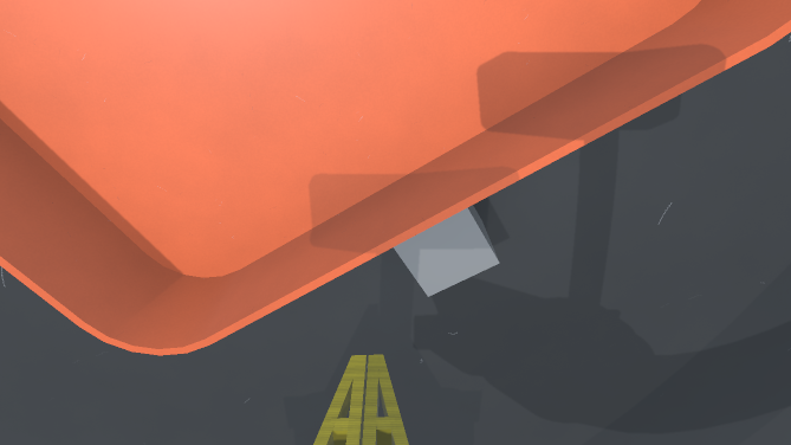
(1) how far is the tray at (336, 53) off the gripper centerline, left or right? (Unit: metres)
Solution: Looks like 0.013 metres left.
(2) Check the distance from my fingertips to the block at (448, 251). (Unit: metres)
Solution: The gap is 0.051 metres.
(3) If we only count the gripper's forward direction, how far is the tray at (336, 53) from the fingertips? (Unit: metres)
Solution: 0.071 metres ahead.
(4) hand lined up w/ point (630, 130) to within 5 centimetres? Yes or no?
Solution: no
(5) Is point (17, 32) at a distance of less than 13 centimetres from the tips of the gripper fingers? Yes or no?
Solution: no
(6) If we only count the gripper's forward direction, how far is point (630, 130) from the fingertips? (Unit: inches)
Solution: About 3.0 inches.
